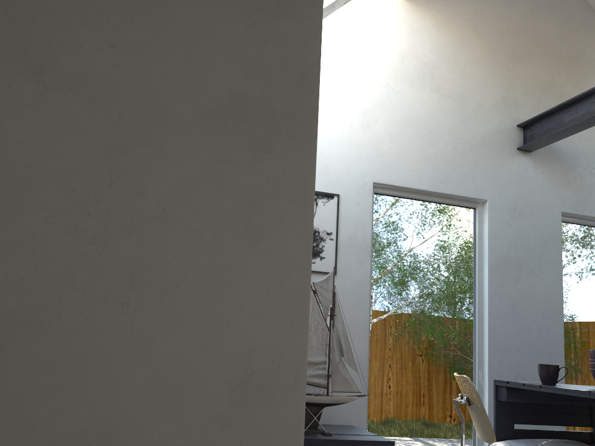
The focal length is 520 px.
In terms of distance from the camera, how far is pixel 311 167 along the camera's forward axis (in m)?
1.78

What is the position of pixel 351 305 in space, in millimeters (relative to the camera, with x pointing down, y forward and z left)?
(584, 3707, -369)

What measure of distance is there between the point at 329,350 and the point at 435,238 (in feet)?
4.96

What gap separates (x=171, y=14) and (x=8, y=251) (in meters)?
0.91

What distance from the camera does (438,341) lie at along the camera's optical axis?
4.00 m

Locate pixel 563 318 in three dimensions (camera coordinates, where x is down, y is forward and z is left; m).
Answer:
(0.76, 4.33, -2.06)

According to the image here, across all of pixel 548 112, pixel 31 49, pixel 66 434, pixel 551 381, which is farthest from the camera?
pixel 548 112

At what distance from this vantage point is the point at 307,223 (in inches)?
68.3

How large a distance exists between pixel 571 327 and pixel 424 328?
1.33m

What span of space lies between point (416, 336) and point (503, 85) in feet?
7.16

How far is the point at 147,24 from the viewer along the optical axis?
66.0 inches

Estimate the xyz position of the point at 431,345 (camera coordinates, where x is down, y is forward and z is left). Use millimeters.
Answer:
(915, 3979, -982)

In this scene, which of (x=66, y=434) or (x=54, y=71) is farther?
(x=54, y=71)

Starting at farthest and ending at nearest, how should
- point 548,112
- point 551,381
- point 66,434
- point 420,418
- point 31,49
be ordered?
1. point 548,112
2. point 420,418
3. point 551,381
4. point 31,49
5. point 66,434

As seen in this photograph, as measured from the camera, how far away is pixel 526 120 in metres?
4.45

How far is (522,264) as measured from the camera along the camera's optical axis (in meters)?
4.30

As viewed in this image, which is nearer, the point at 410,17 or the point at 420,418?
the point at 420,418

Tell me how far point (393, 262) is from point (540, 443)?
1534 mm

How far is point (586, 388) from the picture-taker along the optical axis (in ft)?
9.59

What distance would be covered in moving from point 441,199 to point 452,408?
5.17 ft

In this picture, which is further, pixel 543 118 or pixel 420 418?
pixel 543 118

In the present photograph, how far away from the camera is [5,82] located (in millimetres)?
1482

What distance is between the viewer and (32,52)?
5.01 ft
